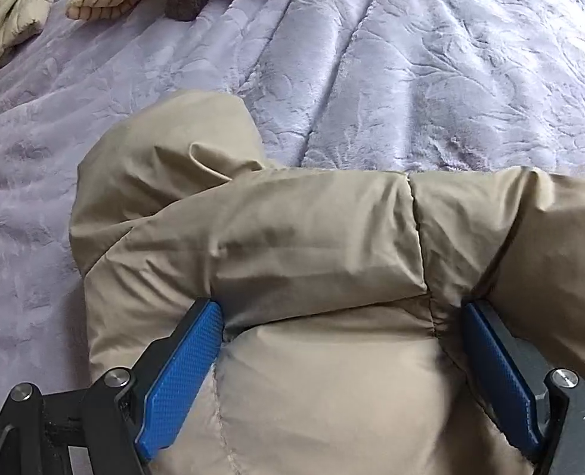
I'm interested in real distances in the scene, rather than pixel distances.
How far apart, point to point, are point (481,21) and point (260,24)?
about 8.4 inches
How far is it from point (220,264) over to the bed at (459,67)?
about 9.4 inches
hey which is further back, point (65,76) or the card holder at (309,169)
no card holder in this image
